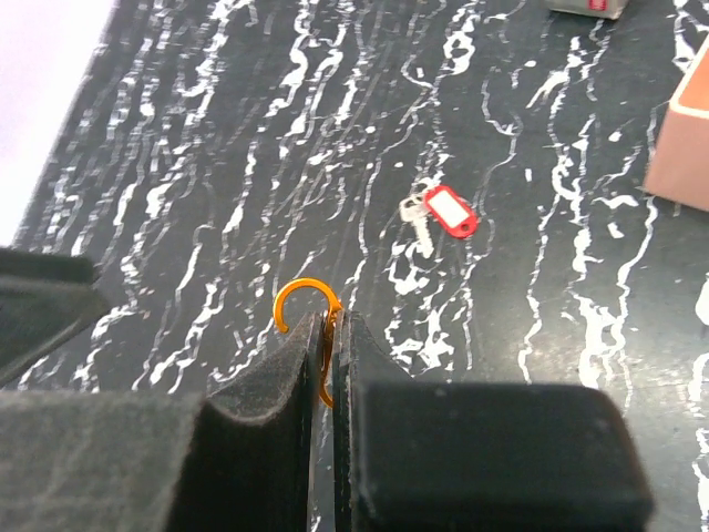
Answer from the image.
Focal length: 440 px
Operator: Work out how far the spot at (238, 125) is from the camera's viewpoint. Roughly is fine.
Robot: 458 millimetres
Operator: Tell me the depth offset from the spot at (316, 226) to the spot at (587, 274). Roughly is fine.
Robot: -102 millimetres
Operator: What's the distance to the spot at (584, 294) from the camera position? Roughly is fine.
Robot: 274 millimetres
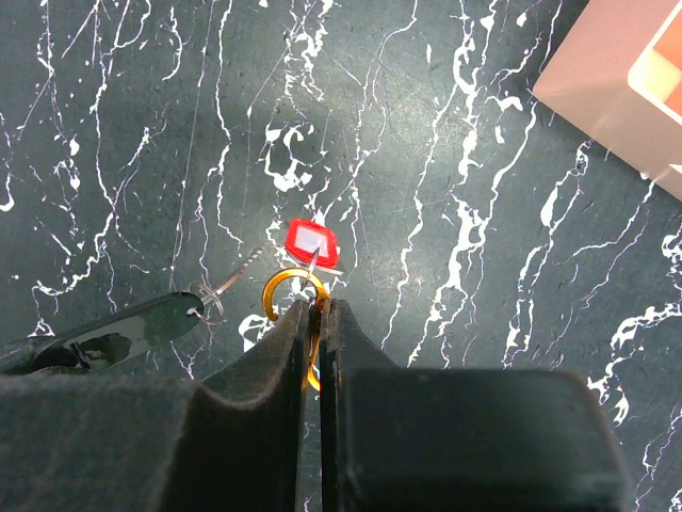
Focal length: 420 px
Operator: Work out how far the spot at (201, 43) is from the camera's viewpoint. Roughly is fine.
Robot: 246 millimetres
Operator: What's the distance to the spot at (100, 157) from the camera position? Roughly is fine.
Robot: 263 millimetres
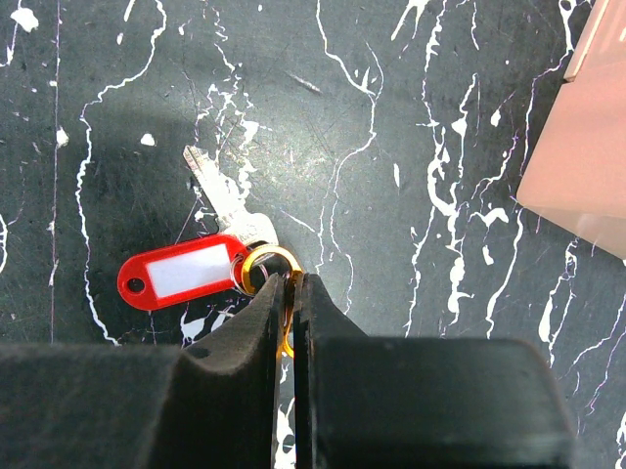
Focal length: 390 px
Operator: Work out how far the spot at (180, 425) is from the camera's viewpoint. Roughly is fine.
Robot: 35 millimetres
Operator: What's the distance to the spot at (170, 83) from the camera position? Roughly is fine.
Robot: 135 millimetres
